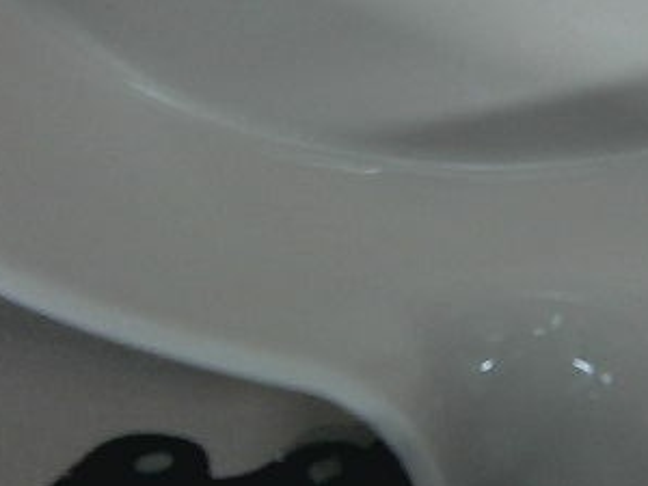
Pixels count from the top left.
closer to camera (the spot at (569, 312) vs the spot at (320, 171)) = spot at (569, 312)
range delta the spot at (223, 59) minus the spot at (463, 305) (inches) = 0.8
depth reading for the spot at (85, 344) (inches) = 7.0
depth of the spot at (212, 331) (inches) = 5.1
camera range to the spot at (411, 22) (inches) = 6.2
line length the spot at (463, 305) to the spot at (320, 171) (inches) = 1.4
